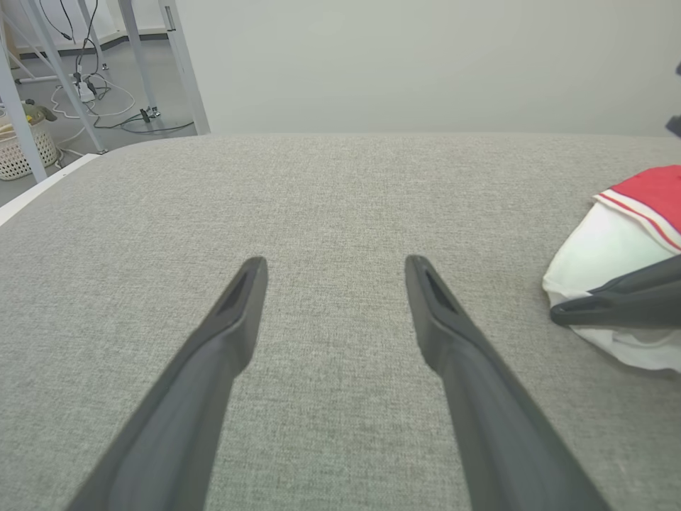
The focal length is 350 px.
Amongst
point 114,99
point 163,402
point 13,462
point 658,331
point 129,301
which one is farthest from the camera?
point 114,99

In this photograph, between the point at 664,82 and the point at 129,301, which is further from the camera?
the point at 664,82

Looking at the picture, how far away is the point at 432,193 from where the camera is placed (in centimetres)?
25.3

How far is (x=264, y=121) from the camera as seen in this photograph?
1.997 feet

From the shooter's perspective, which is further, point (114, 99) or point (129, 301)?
point (114, 99)

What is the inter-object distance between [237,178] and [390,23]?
366 mm

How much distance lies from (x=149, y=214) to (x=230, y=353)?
0.223 metres

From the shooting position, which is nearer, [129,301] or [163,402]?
[163,402]

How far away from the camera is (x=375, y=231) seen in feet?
0.734

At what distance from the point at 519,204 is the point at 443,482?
0.604 ft

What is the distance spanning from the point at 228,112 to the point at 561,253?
22.85 inches

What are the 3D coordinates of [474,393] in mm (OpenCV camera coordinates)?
(25, 26, 66)

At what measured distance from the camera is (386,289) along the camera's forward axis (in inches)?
7.47

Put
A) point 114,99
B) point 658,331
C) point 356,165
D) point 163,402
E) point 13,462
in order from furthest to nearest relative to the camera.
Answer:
point 114,99 → point 356,165 → point 658,331 → point 13,462 → point 163,402

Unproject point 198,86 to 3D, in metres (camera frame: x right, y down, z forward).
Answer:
(-0.247, -0.295, 0.577)

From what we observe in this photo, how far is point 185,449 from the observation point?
0.057 m

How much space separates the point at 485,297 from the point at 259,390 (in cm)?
12.2

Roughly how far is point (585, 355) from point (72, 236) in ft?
1.068

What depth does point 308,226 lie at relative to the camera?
231mm

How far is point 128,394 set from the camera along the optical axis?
6.05 inches

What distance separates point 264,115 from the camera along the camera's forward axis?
599mm

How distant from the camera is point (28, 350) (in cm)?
17.1

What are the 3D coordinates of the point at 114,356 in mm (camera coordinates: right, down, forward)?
(-114, 51, 167)
